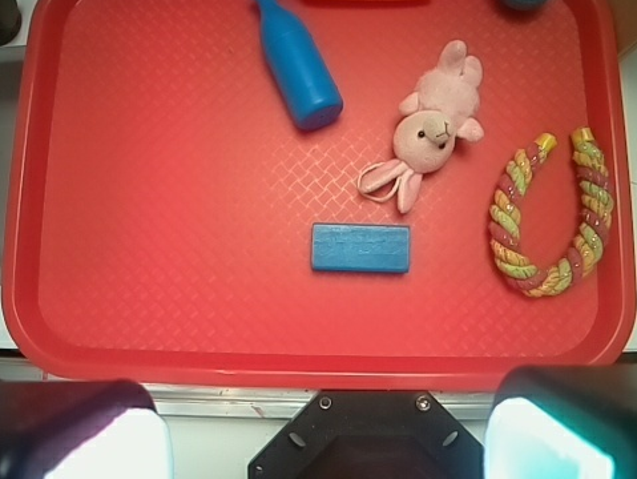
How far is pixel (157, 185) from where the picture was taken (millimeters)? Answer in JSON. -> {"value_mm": 300}
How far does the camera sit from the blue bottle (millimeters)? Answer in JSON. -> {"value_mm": 281}
